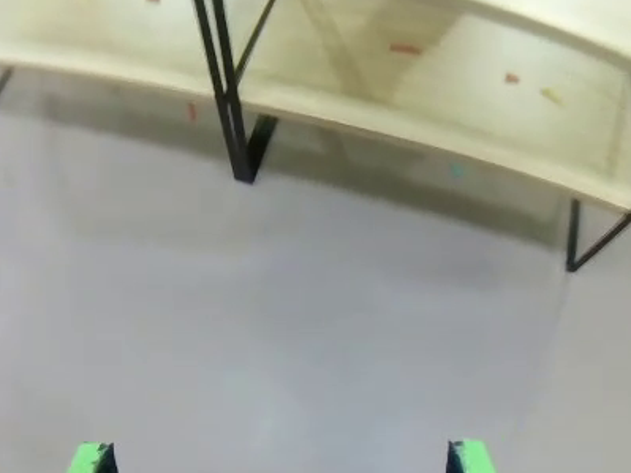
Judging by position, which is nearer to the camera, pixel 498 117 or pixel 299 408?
pixel 498 117

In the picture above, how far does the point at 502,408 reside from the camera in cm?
58.0

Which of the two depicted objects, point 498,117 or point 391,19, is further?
point 391,19

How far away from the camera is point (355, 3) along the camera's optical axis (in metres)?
0.578

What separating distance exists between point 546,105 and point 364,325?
11.89 inches

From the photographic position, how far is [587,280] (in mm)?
638

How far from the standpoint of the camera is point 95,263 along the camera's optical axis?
2.086ft

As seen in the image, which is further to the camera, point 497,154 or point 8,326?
point 8,326

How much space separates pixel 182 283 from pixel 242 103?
0.721 feet

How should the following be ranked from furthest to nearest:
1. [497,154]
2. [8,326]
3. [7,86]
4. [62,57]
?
[7,86], [8,326], [62,57], [497,154]

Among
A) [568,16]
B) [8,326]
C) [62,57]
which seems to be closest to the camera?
[568,16]

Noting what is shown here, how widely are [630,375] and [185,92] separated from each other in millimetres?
585

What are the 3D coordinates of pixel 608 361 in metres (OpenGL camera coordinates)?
(0.347, -0.137, -0.601)

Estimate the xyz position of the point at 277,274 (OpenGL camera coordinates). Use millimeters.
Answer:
(-42, -42, -633)

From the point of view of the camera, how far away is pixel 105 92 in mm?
727

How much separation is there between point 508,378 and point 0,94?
776mm

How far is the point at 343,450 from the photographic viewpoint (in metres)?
0.562

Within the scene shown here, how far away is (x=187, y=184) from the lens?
675 mm

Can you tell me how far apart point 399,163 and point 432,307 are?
0.181 metres

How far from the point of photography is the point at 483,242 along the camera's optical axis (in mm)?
653

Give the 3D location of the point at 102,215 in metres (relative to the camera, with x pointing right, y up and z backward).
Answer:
(-0.257, 0.029, -0.658)

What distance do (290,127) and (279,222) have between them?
13.0 cm

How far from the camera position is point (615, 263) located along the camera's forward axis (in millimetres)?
646
